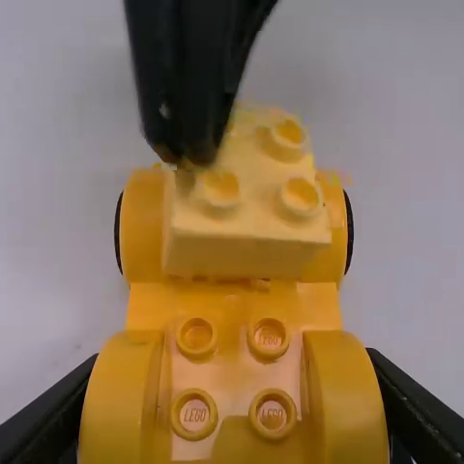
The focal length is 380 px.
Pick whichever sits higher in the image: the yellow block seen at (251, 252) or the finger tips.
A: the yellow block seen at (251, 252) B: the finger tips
A
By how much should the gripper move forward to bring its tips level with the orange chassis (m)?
0.007 meters
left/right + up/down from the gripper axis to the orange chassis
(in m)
Right 0.000 meters, up 0.019 meters
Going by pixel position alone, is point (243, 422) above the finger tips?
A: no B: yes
A
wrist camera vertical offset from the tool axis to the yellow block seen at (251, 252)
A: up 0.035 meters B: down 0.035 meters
A
